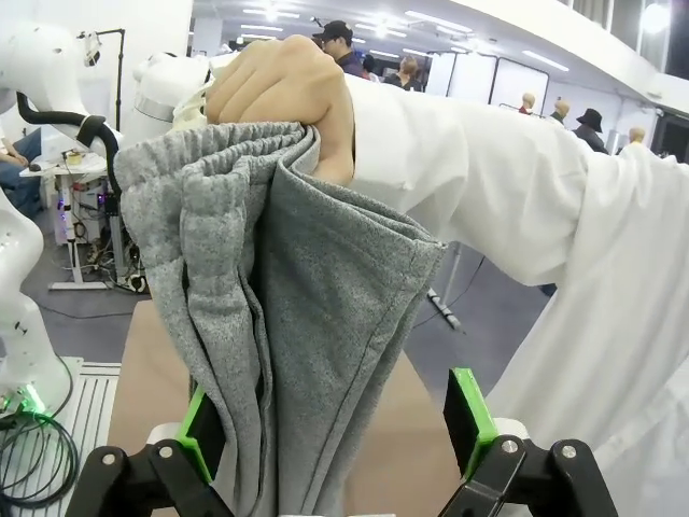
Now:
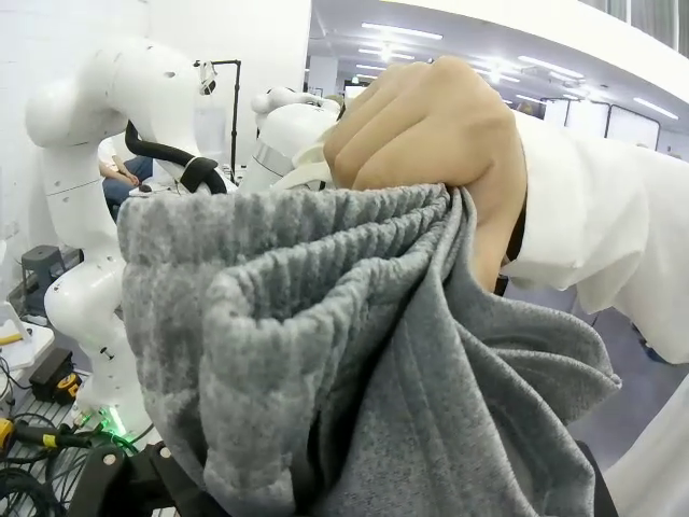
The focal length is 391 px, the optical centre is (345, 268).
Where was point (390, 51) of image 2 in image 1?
[275, 10]
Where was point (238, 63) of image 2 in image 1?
[122, 31]
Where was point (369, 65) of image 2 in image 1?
[254, 24]
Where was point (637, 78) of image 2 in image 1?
[527, 32]
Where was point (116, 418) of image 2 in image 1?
[34, 395]
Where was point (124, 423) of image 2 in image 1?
[42, 399]
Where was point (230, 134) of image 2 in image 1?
[115, 103]
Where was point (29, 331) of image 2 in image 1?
out of view
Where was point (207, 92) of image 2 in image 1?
[92, 63]
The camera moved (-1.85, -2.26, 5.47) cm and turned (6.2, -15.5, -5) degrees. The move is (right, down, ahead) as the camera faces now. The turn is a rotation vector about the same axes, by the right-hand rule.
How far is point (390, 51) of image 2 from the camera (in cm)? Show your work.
Same point in image 1: (275, 10)
Lens distortion: too large to triangulate
Depth by eye ≈ 571.7 cm
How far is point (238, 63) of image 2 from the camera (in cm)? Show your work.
Same point in image 1: (122, 31)
Lens distortion: too large to triangulate
Depth by eye ≈ 212.5 cm
